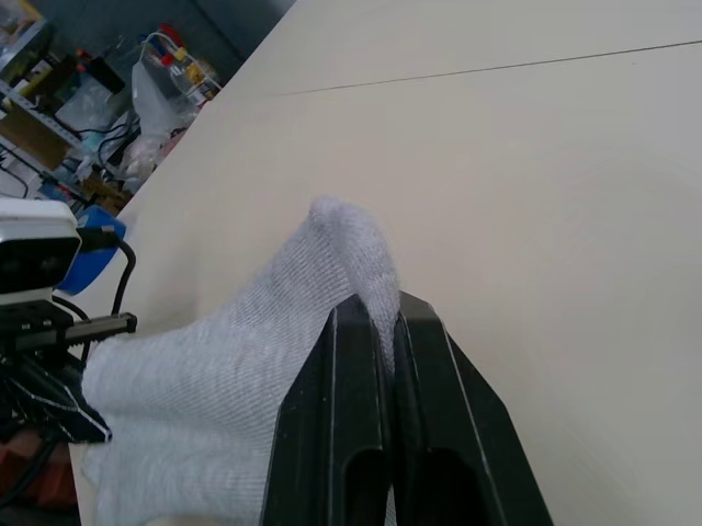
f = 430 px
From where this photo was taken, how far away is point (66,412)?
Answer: approximately 7.2 inches
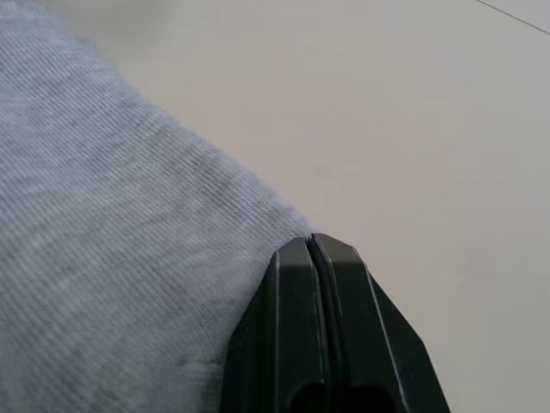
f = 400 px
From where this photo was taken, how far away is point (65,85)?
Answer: approximately 4.3 inches
